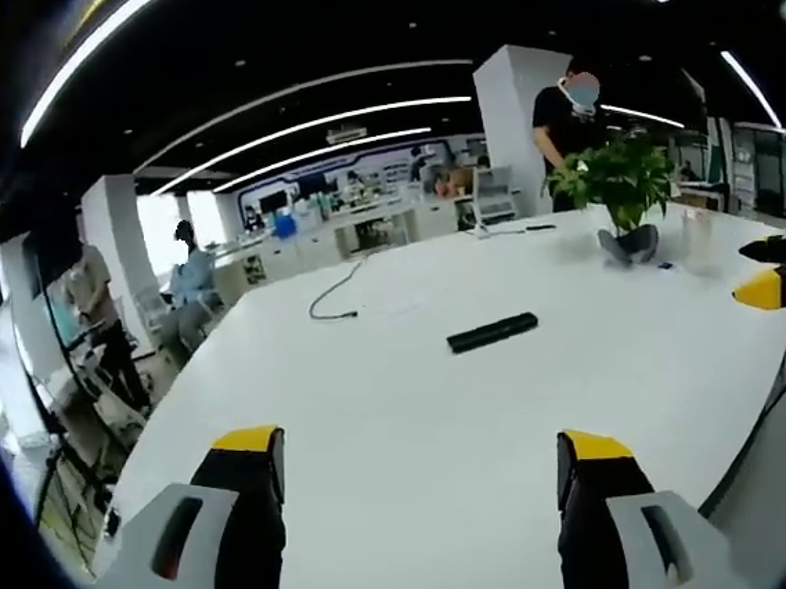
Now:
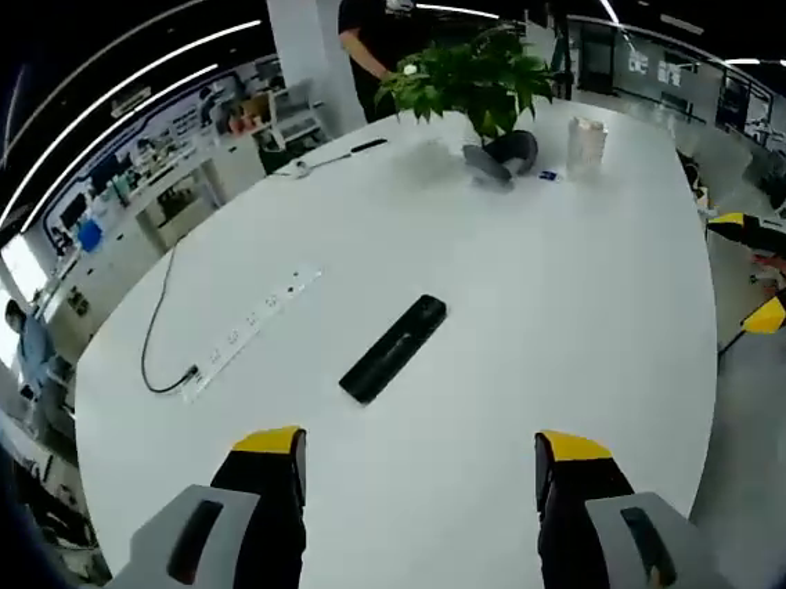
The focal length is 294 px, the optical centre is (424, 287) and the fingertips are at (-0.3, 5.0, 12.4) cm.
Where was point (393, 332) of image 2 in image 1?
[497, 324]
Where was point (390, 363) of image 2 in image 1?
[485, 338]
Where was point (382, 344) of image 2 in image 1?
[486, 328]
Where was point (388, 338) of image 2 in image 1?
[492, 326]
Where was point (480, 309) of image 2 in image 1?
[562, 329]
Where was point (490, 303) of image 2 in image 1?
[571, 328]
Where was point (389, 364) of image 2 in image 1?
[485, 339]
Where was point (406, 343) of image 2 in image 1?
[502, 332]
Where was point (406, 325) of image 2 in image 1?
[507, 323]
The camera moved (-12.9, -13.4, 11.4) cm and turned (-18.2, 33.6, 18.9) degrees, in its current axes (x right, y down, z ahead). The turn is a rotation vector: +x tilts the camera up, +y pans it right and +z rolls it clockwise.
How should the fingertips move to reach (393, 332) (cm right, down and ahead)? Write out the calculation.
Same point in image 1: (497, 324)
Lens distortion: small
Without the rotation = (497, 324) rotated by (18.2, -33.6, -18.9) degrees = (312, 232)
Parallax in y = 232 - 332 = -100 px
Pixels from centre = 232 - 287 = -55 px
Depth = (focal length * move down - pixels from centre * move ahead) / parallax = (294 * (-13.4) - (-55) * 11.4) / (-100) = (-3939.6 - (-627)) / (-100) = -3312.6 / (-100) = 33.1 cm
Right of the camera = (x - centre x) * depth / focal length = (393 - 424) * 33.1 / 294 = -3.5 cm
Down from the camera = (y - centre y) * depth / focal length = (332 - 287) * 33.1 / 294 = 5.1 cm
From the fingertips = (right, down, depth) - fingertips = (-3.5, 5.1, 33.1) - (-0.3, 5.0, 12.4) = (-3.2, 0.1, 20.7) cm
Would closing now pinch that exact spot? no
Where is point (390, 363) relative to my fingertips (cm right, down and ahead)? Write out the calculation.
Same point in image 1: (485, 338)
Lens distortion: small
Without the rotation = (485, 338) rotated by (18.2, -33.6, -18.9) degrees = (306, 250)
Parallax in y = 250 - 363 = -113 px
Pixels from centre = 250 - 287 = -37 px
Depth = (focal length * move down - pixels from centre * move ahead) / parallax = (294 * (-13.4) - (-37) * 11.4) / (-113) = (-3939.6 - (-421.8)) / (-113) = -3517.8 / (-113) = 31.1 cm
Right of the camera ≈ -3.8 cm
Down from the camera ≈ 8.3 cm
From the fingertips = (right, down, depth) - fingertips = (-3.8, 8.3, 31.1) - (-0.3, 5.0, 12.4) = (-3.5, 3.3, 18.7) cm
Would closing now pinch that exact spot? no
